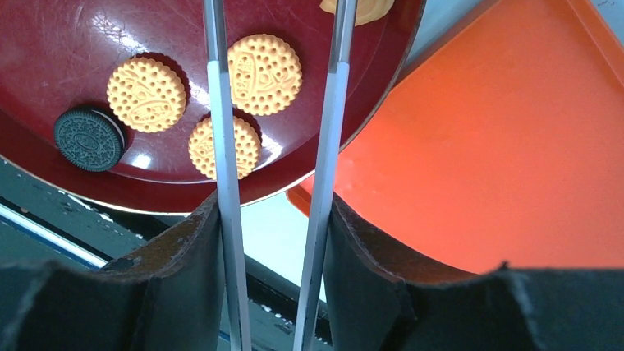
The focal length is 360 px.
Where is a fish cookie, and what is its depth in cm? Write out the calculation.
Position in the image: (262, 58)
Endpoints: (262, 35), (269, 114)
Size in pixels = √((269 - 262)² + (114 - 35)²) = 79 px
True size ≈ 4.7 cm
Depth = focal length × true size / size in pixels = 360 × 4.7 / 79 = 21.4 cm
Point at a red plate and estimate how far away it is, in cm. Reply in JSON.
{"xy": [85, 11], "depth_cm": 20.5}
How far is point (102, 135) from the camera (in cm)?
23.1
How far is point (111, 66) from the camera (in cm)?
22.1
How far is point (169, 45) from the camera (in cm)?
21.2
